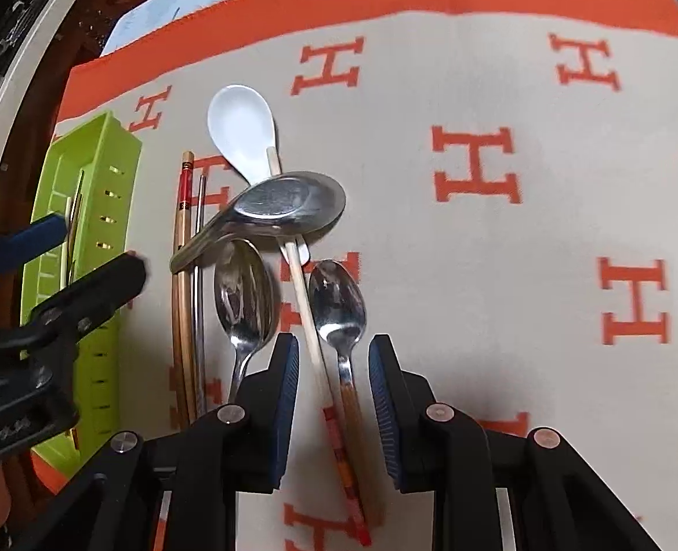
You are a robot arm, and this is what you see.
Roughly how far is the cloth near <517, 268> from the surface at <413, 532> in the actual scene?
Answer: 15.6 centimetres
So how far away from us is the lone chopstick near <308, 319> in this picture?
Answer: 19.0 centimetres
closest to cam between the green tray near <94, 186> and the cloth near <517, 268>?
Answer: The cloth
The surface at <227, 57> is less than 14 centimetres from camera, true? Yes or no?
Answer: No
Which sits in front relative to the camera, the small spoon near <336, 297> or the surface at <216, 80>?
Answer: The small spoon near <336, 297>
